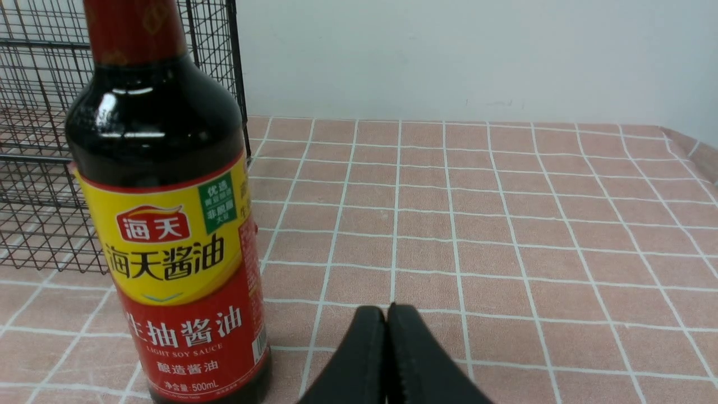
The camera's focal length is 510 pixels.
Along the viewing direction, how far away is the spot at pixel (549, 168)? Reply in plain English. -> From the lens, the spot at pixel (549, 168) is about 521 millimeters away.
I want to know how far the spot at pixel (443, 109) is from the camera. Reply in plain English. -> The camera's distance to the spot at pixel (443, 109) comes out to 607 millimeters.
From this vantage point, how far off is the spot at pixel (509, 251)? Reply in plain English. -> The camera sees the spot at pixel (509, 251) at a depth of 411 millimeters.
